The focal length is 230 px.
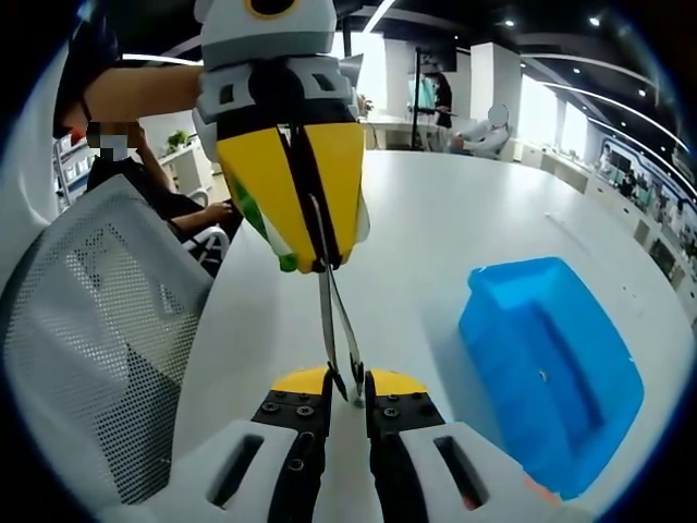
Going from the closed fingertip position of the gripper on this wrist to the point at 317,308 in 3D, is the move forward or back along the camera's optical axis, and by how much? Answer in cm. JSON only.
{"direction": "forward", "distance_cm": 6.3}

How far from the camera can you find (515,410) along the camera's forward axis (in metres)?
0.089

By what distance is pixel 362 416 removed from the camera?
11.9 centimetres

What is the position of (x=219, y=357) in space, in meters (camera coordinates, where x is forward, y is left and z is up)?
(0.148, 0.101, -0.071)

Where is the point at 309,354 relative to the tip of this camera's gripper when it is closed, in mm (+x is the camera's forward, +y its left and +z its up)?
(30, 33, -2)

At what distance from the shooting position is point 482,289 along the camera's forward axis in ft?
0.417

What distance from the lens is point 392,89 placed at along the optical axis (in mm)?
3035

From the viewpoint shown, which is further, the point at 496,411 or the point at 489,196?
the point at 489,196

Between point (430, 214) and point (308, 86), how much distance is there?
275 mm

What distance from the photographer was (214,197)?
97.57 inches

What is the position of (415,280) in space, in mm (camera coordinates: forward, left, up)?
(212, -62, -14)

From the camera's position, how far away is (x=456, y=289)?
7.88 inches

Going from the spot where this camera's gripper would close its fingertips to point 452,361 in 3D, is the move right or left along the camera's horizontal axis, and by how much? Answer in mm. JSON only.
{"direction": "right", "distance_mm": 70}

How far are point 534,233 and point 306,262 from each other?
380 mm

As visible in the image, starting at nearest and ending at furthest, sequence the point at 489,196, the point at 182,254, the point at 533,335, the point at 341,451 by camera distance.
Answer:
the point at 341,451 < the point at 533,335 < the point at 182,254 < the point at 489,196

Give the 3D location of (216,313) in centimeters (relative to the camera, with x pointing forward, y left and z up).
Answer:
(18.3, 12.3, -4.3)

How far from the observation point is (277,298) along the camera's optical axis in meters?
0.199

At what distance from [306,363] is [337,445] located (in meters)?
0.062

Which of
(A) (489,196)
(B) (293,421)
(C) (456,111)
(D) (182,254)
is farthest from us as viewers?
(C) (456,111)

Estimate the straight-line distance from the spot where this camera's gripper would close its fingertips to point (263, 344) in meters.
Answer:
0.079

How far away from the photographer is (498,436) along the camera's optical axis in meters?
0.094

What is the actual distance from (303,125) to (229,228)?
78.9 centimetres

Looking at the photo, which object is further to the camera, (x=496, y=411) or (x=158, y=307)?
(x=158, y=307)

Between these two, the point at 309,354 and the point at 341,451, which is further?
the point at 309,354

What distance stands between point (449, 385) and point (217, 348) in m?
0.176

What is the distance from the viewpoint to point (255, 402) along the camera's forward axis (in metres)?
0.124

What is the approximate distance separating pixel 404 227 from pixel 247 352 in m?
0.230
